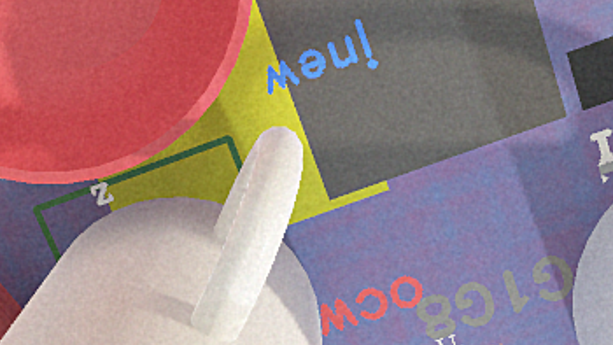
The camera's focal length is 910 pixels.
- real distance the spot at [77, 126] to the spot at [172, 37]: 34mm.
- distance from the bowl at [39, 20] to the mug at [160, 330]: 110mm.
- farther object (the bowl at [39, 20] | the mug at [160, 330]): The bowl.
- direct distance the spot at [95, 63]–the spot at [211, 93]: 45mm.
- farther one between the spot at [237, 282] and the spot at [95, 63]: The spot at [95, 63].
- the spot at [211, 93] z distance from camera: 217mm.
- nearer of the spot at [172, 37] and the spot at [261, 168]: The spot at [261, 168].
